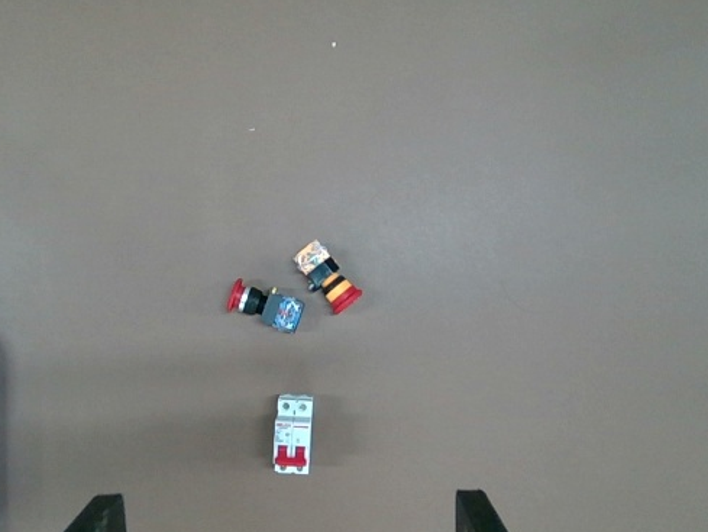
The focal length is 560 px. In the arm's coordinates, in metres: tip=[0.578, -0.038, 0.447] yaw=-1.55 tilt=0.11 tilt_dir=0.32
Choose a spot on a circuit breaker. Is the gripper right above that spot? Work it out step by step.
Circuit breaker: pixel (293, 434)
Where the gripper would land: (327, 347)
Offset right in the picture ≈ -0.034 m
Offset up in the picture ≈ -0.079 m
Picture right, in the arm's axes = (cos(yaw), sin(yaw)) = (cos(-1.55), sin(-1.55)) = (0.021, -1.000)
Picture up, in the arm's axes = (-sin(yaw), cos(yaw)) = (1.000, 0.021)
Move = offset right × picture right + offset up × picture up = -0.034 × (0.021, -1.000) + (-0.079) × (1.000, 0.021) = (-0.080, 0.032) m
Goal = tip + move = (0.578, -0.038) + (-0.080, 0.032) = (0.498, -0.006) m
Distance to move = √((-0.080)² + 0.032²) = 0.086 m
Lined up (within 0.02 m)? 0.086 ≥ 0.02, so no
